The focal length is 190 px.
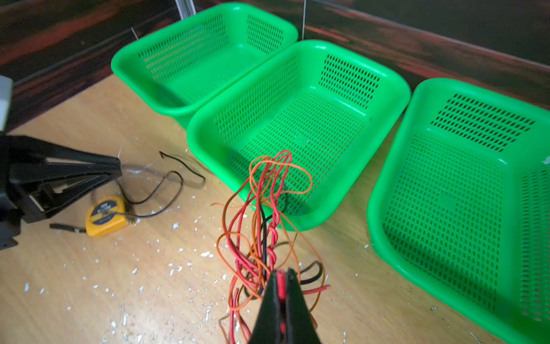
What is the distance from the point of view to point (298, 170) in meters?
0.37

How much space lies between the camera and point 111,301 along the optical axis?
0.905 feet

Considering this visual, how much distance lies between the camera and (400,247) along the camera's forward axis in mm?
305

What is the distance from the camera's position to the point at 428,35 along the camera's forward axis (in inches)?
13.96

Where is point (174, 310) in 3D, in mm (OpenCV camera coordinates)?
(-151, 186, 270)

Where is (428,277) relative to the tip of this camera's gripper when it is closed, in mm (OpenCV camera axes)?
(158, 57, 110)

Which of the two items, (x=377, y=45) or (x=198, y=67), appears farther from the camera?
(x=198, y=67)

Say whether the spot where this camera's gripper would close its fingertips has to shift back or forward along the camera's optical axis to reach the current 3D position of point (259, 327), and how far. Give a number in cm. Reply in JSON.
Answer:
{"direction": "back", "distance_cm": 2.9}

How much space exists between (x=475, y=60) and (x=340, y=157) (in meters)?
0.28

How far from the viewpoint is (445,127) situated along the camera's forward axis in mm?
406

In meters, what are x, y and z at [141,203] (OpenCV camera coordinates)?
(-0.254, 0.058, 0.349)

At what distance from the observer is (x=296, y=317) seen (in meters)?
0.07

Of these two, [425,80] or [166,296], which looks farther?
[425,80]

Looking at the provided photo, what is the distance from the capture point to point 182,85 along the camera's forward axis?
1.649 feet

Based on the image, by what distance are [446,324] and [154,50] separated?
729mm

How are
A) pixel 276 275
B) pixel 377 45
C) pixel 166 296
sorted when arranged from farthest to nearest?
pixel 377 45
pixel 166 296
pixel 276 275

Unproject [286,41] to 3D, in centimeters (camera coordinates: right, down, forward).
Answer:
(1.4, -30.1, 48.3)

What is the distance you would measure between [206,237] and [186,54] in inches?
17.97

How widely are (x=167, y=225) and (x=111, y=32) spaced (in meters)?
0.59

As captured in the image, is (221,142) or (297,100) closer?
(221,142)

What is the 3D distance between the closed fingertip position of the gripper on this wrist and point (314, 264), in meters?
0.23

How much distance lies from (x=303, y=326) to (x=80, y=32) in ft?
2.61

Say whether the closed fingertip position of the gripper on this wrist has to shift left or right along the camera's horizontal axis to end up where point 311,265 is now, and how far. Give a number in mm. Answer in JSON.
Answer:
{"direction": "right", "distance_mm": 48}

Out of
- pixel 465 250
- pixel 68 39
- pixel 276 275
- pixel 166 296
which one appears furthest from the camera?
pixel 68 39

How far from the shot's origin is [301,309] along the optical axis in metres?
0.07

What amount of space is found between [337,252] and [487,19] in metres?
0.42

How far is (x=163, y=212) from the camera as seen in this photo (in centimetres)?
34.0
